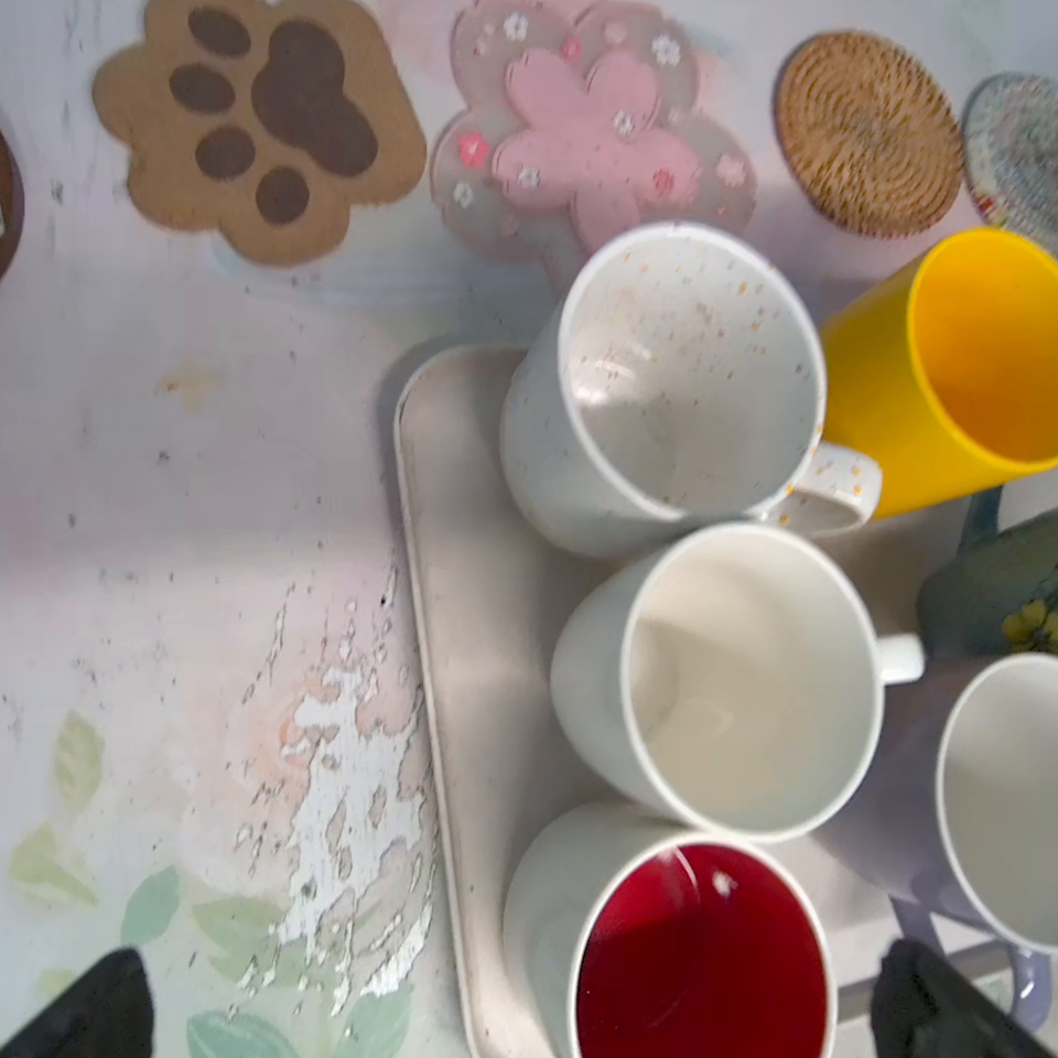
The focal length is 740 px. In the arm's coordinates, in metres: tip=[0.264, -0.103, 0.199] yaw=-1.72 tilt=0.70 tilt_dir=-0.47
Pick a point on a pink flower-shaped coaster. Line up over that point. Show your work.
Pink flower-shaped coaster: pixel (584, 144)
Where the gripper would land: (383, 771)
Gap right in the image ~ 0.082 m
Gap up in the image ~ 0.254 m
Image right, in the arm's axes = (cos(yaw), sin(yaw)) = (cos(-1.72), sin(-1.72)) = (-0.149, -0.989)
Image up, in the arm's axes = (-sin(yaw), cos(yaw)) = (0.989, -0.149)
Move = gap right * image right + gap up * image up = 0.082 * (-0.149, -0.989) + 0.254 * (0.989, -0.149) = (0.239, -0.119) m
Goal = tip + move = (0.264, -0.103) + (0.239, -0.119) = (0.503, -0.222) m
Distance to move = sqrt(0.239**2 + (-0.119)**2) = 0.267 m
Already lined up (within 0.02 m)? 0.267 >= 0.02, so no
